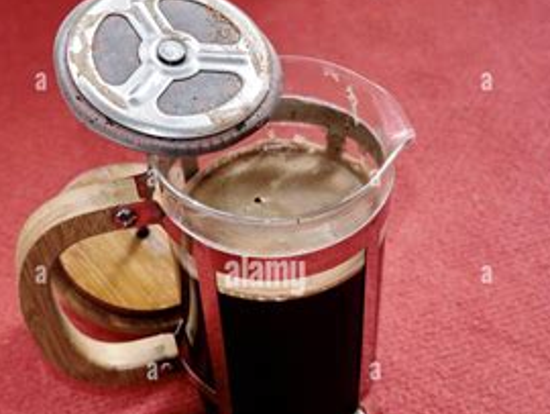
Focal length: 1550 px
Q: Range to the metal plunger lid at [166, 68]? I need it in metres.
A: 0.653 metres
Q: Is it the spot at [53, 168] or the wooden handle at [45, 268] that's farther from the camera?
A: the spot at [53, 168]
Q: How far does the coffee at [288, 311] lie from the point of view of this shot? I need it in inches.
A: 27.3 inches
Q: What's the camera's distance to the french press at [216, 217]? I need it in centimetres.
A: 65.9 centimetres
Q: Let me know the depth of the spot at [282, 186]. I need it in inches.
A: 27.7 inches
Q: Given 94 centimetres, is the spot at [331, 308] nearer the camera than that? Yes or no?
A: yes
